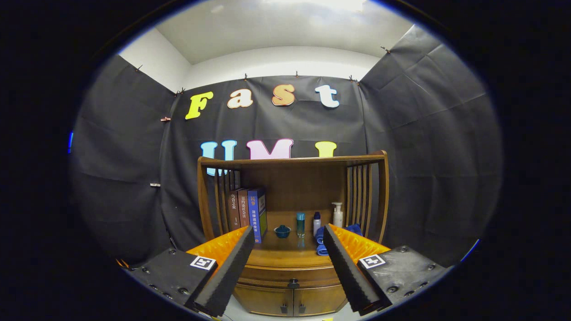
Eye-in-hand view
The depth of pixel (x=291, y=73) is 134.0 centimeters.
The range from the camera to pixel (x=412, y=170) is 68.8 centimeters.
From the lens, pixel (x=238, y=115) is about 116.0 centimeters away.
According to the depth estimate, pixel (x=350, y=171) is 66.0 centimeters from the camera.
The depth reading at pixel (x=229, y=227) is 51.5 centimeters.
